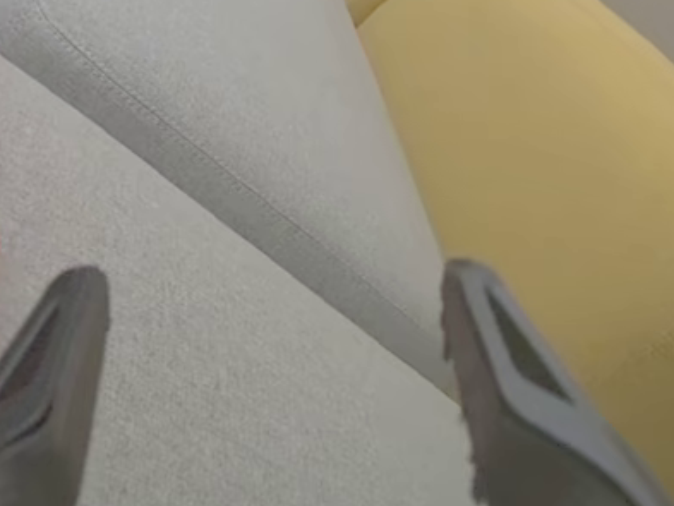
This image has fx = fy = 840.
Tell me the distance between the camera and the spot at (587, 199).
92.1 cm
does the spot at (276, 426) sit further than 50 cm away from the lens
No
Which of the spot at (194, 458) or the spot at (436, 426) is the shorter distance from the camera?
The spot at (194, 458)
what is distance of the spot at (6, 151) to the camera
35.8 cm
